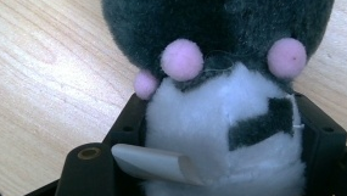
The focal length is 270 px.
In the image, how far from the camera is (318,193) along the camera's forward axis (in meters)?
0.08

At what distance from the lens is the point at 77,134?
0.484 ft

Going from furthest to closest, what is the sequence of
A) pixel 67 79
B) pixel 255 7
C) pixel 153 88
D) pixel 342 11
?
pixel 67 79, pixel 342 11, pixel 153 88, pixel 255 7

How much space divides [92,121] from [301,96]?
10.4cm

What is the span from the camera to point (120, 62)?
0.14 metres

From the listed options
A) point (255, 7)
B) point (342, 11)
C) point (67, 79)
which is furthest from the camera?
point (67, 79)

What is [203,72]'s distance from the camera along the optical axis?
0.240ft

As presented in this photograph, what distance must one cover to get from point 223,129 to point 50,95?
11.2 cm

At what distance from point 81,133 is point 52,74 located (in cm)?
3.5

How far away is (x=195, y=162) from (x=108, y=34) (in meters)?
0.09

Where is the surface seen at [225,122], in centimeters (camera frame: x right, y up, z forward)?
(1.4, -0.6, 6.9)

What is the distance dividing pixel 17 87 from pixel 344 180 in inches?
6.18

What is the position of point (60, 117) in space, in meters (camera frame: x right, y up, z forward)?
(-0.061, -0.011, 0.148)

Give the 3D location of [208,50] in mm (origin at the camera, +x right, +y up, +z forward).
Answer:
(10, 13, 73)

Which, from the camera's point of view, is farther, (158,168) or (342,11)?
(342,11)

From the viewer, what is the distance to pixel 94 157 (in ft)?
0.24

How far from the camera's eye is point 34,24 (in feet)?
0.48

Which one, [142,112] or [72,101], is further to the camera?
[72,101]

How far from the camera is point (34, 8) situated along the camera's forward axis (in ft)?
0.48

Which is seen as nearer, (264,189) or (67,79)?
(264,189)

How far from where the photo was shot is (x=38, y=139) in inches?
5.96

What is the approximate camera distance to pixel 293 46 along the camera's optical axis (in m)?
0.07

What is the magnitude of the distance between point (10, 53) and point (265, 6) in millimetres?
139
